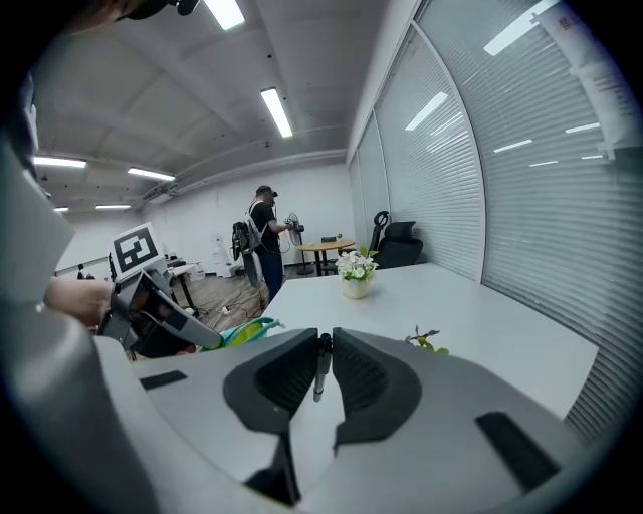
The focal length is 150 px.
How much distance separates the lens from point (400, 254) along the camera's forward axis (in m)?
1.125

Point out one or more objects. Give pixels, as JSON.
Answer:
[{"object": "pen", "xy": [319, 373]}]

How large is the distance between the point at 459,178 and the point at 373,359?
0.967 m

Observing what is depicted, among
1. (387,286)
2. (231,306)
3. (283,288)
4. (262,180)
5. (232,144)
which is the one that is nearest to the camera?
(387,286)

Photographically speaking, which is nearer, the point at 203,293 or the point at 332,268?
the point at 332,268

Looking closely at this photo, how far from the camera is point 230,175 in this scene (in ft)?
11.017

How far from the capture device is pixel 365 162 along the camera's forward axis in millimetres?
2135

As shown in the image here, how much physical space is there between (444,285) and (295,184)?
381.7cm

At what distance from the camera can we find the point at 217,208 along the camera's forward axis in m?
3.705

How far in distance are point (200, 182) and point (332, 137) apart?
3.697m

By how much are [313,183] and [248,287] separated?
2.922m

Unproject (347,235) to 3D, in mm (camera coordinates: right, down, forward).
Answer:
(547, -501, 3784)

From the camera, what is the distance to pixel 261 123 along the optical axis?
2426 mm

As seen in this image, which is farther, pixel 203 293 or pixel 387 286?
pixel 203 293

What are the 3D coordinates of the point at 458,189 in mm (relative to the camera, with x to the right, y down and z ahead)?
(703, -349, 614)

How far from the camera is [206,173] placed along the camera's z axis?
3207 mm

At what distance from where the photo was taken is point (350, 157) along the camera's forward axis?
9.734 feet

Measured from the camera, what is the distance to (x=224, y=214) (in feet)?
12.246
